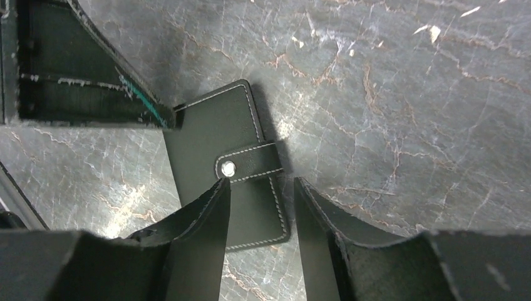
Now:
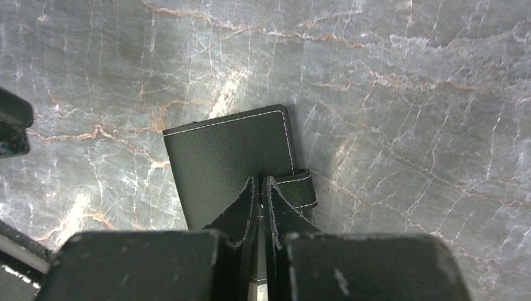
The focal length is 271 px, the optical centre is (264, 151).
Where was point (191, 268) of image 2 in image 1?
on the gripper
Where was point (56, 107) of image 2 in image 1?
[124, 186]
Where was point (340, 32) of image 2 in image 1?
[368, 206]
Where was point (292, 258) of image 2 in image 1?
on the gripper
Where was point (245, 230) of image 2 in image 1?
on the gripper
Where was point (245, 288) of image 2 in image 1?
on the gripper
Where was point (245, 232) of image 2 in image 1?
on the gripper
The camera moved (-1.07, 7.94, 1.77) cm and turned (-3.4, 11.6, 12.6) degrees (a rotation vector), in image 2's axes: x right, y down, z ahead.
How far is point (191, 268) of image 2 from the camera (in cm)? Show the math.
In image 1: it moves with the camera, so can't triangulate
Estimated depth ≈ 3.1 cm
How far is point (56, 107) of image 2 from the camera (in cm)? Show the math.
In image 1: (124, 186)
Lens distortion: small
Corrected for the turn = (124, 186) rotated by (3.4, -11.6, -12.6) degrees = (59, 213)
Disparity in y = 213 - 107 = 106 px
Pixels from centre = 213 - 151 = 62 px
Depth = (focal length · move down - pixels from centre · move ahead) / disparity = (271 · 7.94 - 62 · 1.77) / 106 = (2151.74 - 109.74) / 106 = 2042 / 106 = 19.3 cm
